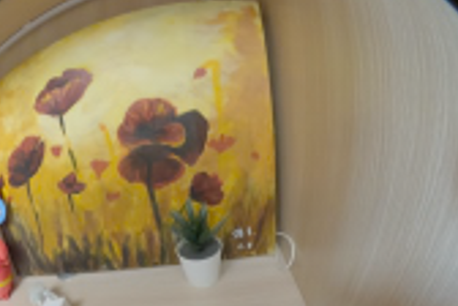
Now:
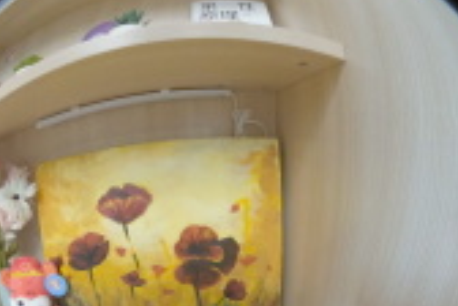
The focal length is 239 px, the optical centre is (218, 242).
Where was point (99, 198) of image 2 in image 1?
[37, 95]
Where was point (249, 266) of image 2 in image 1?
[225, 152]
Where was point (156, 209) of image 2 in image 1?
[97, 88]
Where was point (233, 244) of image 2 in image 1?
[198, 120]
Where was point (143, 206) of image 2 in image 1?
[81, 89]
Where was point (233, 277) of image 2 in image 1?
[201, 169]
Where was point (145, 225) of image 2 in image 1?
[83, 110]
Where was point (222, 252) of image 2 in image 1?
[183, 133]
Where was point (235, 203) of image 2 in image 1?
[200, 67]
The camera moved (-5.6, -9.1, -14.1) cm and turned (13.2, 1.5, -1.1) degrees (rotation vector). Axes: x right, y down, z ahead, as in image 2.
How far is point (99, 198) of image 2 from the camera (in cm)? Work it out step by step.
Same point in image 1: (37, 95)
Lens distortion: too large to triangulate
Depth by eye: about 39.9 cm
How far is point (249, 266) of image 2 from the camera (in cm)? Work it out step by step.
Same point in image 1: (225, 152)
Lens distortion: too large to triangulate
Depth by eye: about 45.3 cm
